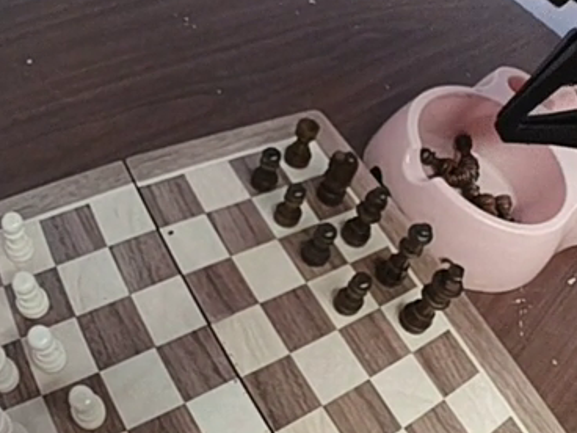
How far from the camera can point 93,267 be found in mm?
257

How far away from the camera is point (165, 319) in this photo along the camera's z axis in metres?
0.251

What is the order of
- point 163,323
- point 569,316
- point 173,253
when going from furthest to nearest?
point 569,316
point 173,253
point 163,323

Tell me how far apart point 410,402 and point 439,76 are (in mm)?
329

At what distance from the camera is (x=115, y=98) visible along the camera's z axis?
366mm

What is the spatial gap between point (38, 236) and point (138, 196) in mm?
61

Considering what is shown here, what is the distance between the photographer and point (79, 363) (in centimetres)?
22.7

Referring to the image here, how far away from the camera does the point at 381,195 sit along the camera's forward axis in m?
0.283

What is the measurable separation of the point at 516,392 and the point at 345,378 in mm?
103

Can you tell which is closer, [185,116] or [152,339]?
[152,339]

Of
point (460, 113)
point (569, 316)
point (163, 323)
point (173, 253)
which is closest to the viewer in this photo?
point (163, 323)

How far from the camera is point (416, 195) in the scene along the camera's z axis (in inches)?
12.72

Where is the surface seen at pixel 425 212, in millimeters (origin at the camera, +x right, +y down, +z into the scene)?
(86, -2, 322)

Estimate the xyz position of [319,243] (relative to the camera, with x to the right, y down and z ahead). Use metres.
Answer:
(0.016, 0.015, 0.281)

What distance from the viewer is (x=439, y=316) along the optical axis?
0.287 m

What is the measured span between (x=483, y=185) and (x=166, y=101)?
0.250 m

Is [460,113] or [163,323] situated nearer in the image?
[163,323]

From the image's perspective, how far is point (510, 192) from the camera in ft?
1.291

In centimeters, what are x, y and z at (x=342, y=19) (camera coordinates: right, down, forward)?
(5.3, -19.5, 49.7)

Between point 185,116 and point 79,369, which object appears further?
point 185,116

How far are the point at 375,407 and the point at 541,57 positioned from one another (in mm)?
499

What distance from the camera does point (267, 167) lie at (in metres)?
0.297

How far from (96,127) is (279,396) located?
22.0cm
